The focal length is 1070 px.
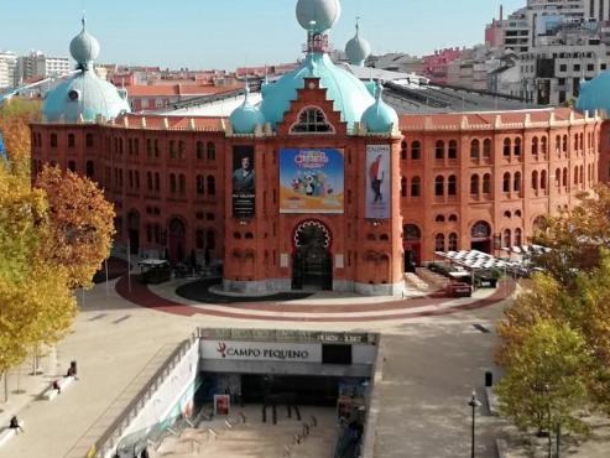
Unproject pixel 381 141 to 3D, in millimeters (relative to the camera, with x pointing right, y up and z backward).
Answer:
(5387, 6213, -76404)

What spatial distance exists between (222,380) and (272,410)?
15.3 feet

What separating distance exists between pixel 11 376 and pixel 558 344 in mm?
30315

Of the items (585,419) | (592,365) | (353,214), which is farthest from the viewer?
(353,214)

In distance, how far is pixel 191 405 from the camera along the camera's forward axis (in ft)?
212

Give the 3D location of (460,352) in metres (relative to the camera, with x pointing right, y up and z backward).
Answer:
(9.14, -7.27, -64.28)

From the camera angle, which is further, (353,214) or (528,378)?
(353,214)

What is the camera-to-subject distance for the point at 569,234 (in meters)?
62.1

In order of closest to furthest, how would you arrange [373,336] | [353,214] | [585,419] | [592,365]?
[592,365], [585,419], [373,336], [353,214]

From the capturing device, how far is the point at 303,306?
74.9m

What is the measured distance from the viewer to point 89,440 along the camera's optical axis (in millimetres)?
49232

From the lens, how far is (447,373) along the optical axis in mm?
60236

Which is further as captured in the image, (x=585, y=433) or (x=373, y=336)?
(x=373, y=336)

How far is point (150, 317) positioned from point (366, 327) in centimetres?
1473

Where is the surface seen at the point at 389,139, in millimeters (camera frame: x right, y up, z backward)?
(5914, 6389, -76444)

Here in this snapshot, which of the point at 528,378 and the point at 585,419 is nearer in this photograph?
the point at 528,378

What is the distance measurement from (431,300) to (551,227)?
50.3 ft

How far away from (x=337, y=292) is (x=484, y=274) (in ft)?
37.8

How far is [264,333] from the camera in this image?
66278 millimetres

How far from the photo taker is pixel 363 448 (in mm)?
48513

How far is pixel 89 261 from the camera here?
7043cm

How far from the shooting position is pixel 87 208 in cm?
7433

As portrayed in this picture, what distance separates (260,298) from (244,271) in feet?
8.13
